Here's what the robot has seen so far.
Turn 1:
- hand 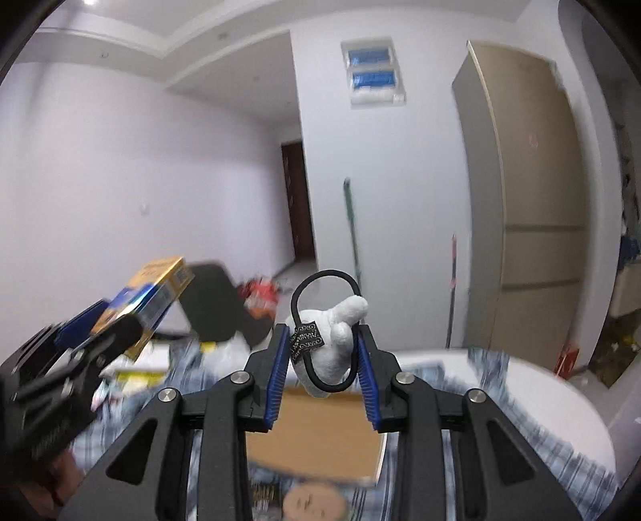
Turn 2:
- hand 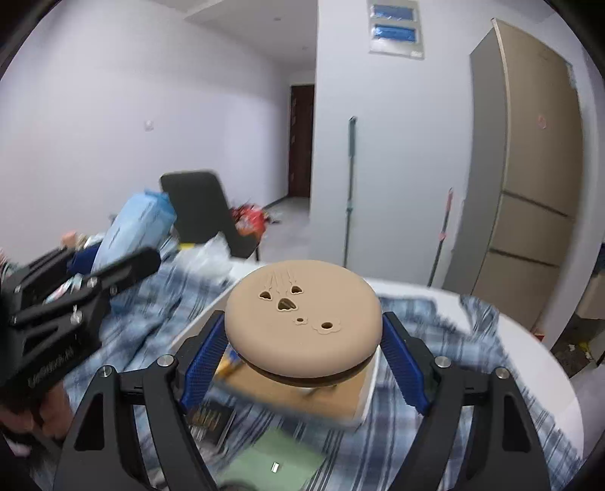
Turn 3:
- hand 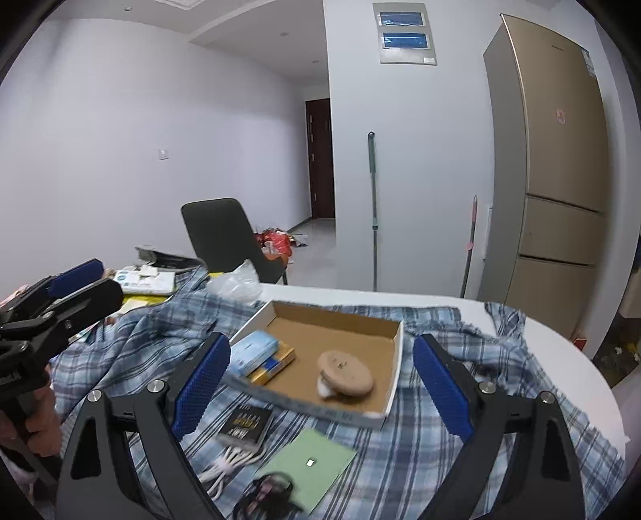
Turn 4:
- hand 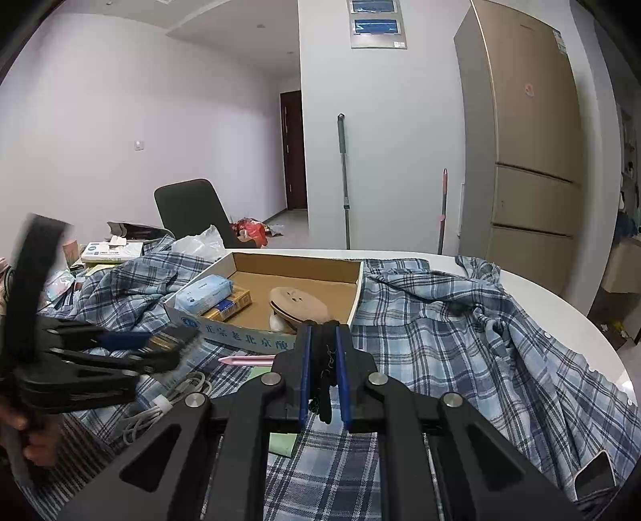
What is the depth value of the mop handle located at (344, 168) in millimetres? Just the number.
1347
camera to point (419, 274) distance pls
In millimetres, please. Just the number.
365
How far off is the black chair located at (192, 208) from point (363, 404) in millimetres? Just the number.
1118
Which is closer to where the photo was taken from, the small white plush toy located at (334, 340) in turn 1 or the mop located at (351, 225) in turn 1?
small white plush toy
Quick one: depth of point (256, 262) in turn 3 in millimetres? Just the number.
1167
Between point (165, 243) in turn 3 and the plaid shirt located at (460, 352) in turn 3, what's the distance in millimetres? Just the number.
2013
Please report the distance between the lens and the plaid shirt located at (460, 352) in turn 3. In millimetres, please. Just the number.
323
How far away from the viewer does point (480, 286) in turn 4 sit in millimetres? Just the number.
270
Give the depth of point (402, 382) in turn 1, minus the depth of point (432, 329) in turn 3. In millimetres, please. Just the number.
-324
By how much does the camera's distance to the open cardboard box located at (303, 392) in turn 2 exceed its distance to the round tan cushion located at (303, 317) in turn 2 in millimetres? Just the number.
147
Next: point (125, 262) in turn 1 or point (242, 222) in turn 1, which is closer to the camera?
point (125, 262) in turn 1
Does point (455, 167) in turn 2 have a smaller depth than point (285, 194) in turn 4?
Yes.
